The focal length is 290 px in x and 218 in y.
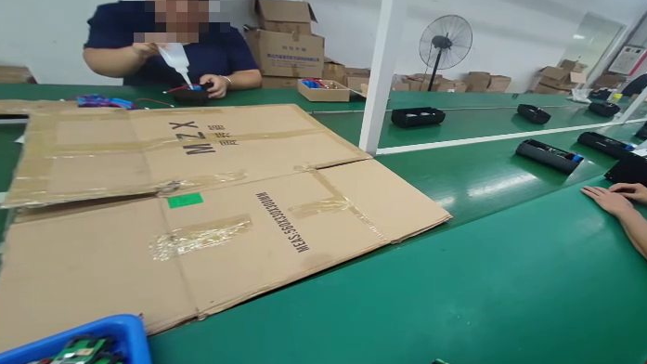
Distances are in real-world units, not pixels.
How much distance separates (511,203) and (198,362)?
73.7 cm

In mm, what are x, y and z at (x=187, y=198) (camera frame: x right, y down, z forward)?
(-243, 42, 677)

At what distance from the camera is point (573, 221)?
0.611m

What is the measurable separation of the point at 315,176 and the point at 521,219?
0.533 meters

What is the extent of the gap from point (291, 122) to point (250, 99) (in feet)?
1.257

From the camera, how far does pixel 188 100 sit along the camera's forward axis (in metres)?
1.185

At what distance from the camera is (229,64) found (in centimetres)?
140.6

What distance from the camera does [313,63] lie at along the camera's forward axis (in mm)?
3007

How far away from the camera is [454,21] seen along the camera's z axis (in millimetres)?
2752

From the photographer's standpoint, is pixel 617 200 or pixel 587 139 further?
pixel 587 139

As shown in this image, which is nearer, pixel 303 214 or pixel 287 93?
pixel 303 214

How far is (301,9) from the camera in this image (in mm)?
2620

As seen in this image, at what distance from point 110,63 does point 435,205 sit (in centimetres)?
119.7

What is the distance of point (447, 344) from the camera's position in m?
0.370

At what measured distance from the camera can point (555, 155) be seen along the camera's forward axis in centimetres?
90.8

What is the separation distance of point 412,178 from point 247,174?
0.391 m

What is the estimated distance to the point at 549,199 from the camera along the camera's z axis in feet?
2.386

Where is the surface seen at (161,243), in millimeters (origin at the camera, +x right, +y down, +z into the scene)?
(-241, 129, 575)

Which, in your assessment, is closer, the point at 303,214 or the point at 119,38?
the point at 303,214

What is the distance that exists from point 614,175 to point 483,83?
4.272 metres

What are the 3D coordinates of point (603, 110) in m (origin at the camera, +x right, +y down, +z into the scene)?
(2.097, -0.740, 1.721)
